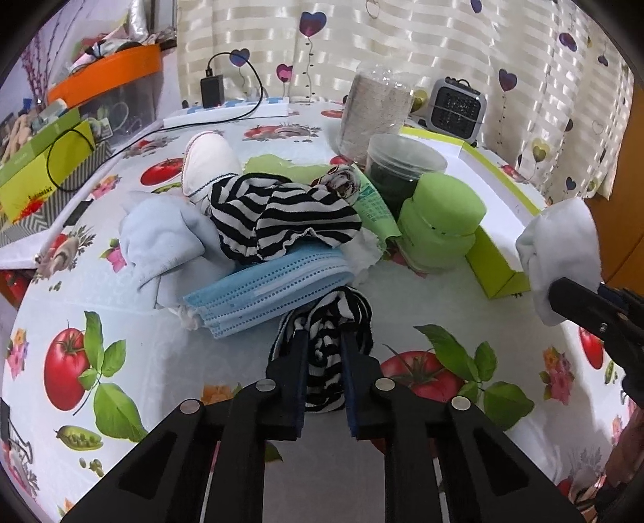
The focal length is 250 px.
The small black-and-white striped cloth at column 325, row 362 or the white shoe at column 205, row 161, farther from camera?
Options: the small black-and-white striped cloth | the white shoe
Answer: the white shoe
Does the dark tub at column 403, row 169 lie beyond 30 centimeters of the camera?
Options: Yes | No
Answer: No
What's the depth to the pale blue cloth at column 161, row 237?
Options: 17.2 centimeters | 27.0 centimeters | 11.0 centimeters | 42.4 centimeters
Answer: 11.0 centimeters
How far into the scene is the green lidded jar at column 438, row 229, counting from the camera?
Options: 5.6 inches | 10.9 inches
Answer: 5.6 inches
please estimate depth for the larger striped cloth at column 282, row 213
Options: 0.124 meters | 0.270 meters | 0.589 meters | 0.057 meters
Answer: 0.124 meters
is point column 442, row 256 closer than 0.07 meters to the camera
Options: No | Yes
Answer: No
